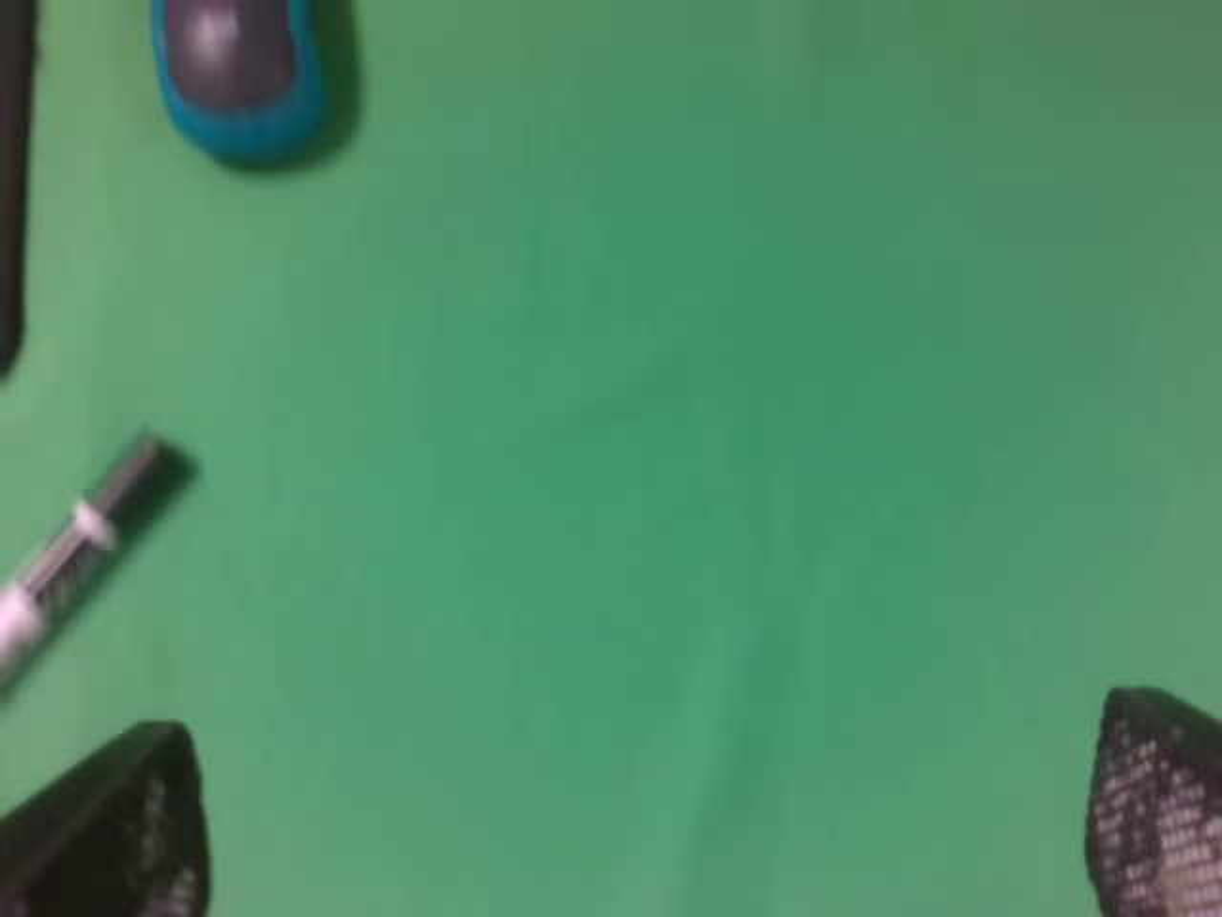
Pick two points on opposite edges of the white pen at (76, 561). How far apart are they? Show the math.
Actual size ≈ 1.8 cm
Edge pixels: (49, 539), (94, 575)
Size in the image = √((94 − 49)² + (575 − 539)²) = 58 px
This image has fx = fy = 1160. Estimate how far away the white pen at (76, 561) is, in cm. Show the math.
Depth = focal length × actual size / size in the image = 1160 × 1.8 / 58 = 36.0 cm
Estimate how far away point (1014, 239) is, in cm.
43.4
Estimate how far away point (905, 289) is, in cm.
42.8
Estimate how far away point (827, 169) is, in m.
0.437
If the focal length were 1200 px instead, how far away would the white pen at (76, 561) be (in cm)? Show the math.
Depth = focal length × actual size / size in the image = 1200 × 1.8 / 58 = 37.2 cm
